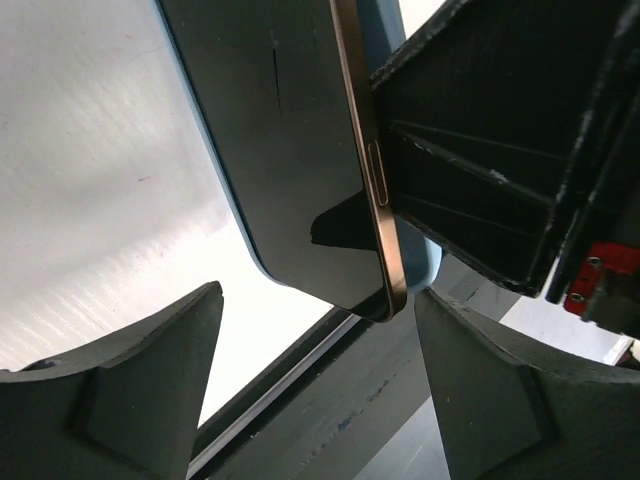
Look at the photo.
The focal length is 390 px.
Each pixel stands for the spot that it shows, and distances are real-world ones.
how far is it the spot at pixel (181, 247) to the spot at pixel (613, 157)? approximately 16.9 cm
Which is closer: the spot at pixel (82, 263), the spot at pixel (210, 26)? the spot at pixel (210, 26)
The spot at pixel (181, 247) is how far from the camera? approximately 18.7 cm
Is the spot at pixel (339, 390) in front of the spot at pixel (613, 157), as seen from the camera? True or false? false
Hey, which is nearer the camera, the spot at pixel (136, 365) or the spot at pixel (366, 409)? the spot at pixel (136, 365)
